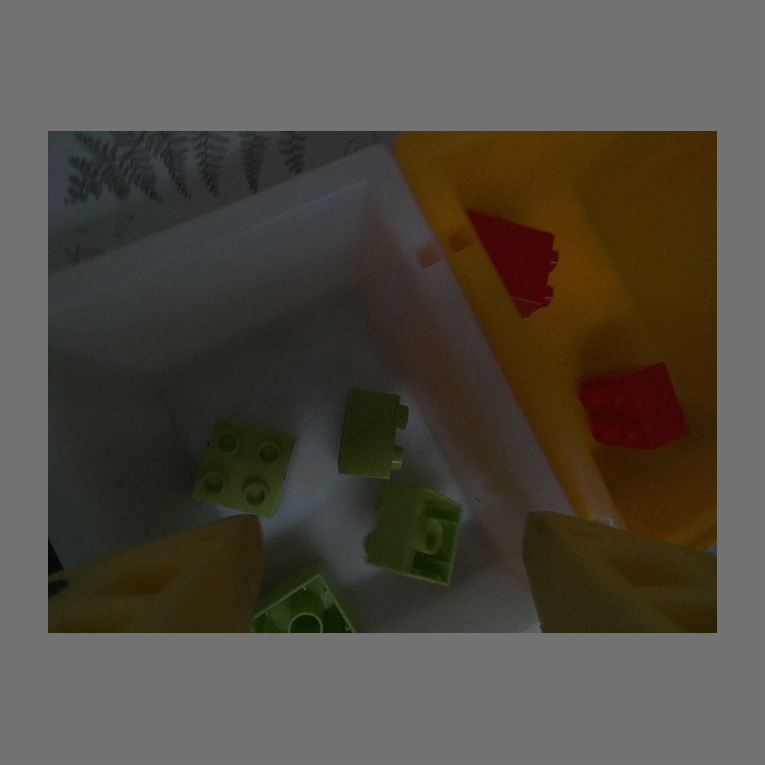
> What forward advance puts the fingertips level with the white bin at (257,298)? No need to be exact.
8 centimetres.
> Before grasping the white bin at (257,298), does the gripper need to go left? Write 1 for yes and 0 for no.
1
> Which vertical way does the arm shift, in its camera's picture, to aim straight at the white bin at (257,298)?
Up.
